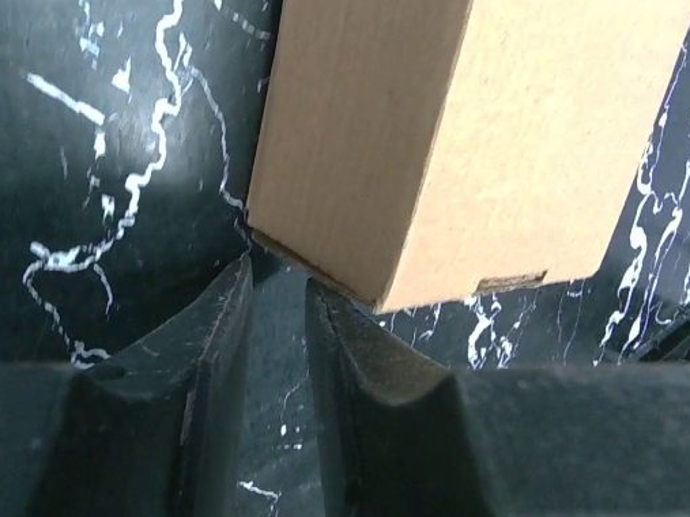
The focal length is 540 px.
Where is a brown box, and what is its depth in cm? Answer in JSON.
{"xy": [485, 29], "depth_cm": 9.4}
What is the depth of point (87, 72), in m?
0.111
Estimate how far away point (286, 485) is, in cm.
19.6
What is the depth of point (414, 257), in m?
0.107
